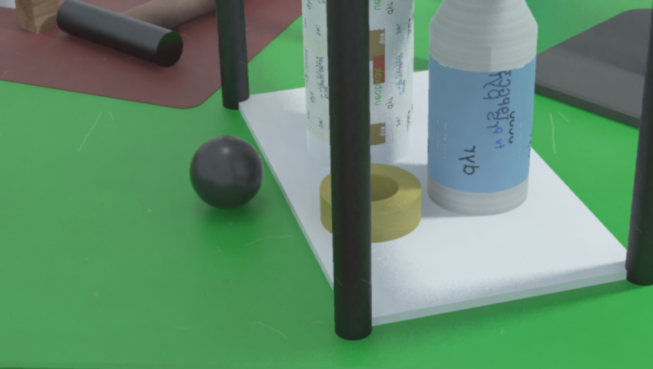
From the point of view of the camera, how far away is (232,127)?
0.841 m

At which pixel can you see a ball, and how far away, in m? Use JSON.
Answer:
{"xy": [226, 172], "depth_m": 0.721}

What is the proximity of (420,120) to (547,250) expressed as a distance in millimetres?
171

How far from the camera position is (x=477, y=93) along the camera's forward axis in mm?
688

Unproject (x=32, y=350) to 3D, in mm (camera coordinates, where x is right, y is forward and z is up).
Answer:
(-144, 632, -81)

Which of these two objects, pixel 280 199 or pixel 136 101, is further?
pixel 136 101

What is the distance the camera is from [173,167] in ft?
2.610

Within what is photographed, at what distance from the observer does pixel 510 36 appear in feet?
2.218

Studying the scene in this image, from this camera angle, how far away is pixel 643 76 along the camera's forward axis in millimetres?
872

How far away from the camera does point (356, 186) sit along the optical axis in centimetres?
59.0

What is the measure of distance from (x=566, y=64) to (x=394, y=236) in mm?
255

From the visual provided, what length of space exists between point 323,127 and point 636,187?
20.6cm

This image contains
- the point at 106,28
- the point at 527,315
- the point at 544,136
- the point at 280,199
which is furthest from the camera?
the point at 106,28

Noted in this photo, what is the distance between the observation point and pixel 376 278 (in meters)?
0.671

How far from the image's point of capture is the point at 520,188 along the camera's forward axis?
728mm

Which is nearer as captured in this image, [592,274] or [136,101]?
[592,274]

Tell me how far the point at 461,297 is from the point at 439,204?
0.093m

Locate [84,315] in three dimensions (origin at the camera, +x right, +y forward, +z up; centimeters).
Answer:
(-12.4, 65.7, -6.7)
